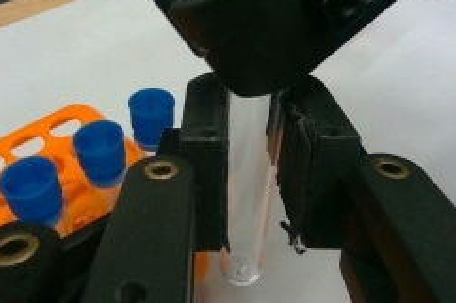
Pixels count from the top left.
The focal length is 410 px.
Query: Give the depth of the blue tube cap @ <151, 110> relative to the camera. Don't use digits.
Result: Six inches
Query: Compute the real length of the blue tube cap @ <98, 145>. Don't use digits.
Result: One inch
